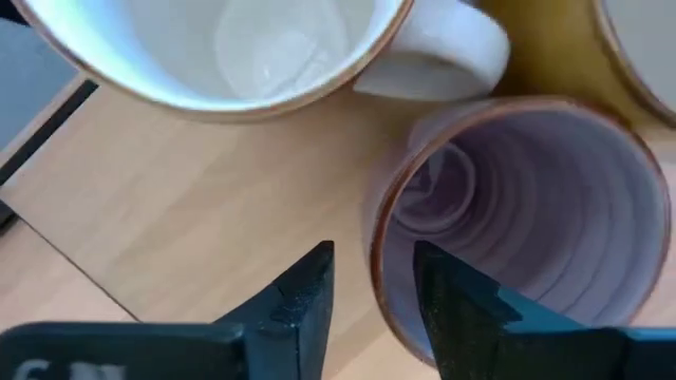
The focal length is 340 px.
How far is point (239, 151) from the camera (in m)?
0.190
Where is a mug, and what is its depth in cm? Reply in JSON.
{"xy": [230, 59], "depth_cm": 18.3}
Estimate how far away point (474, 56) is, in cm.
8.8
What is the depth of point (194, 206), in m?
0.192
